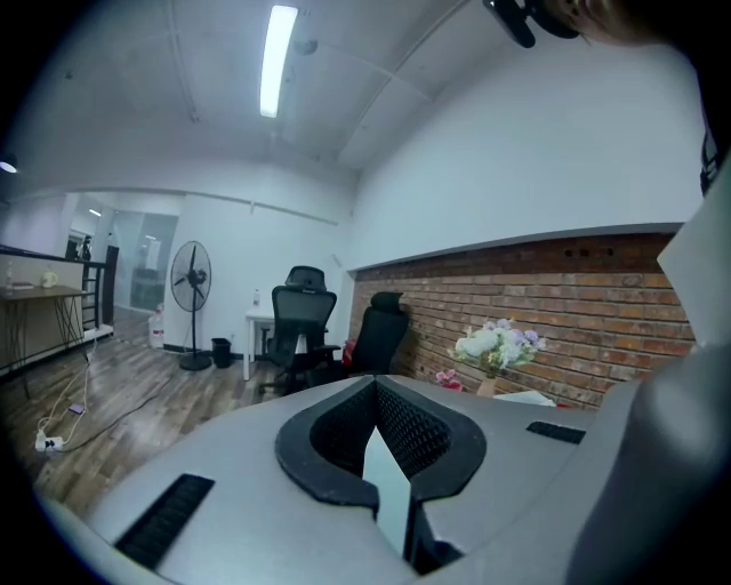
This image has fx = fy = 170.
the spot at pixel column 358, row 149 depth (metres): 2.08
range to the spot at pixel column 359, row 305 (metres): 2.29
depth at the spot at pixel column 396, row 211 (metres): 1.51
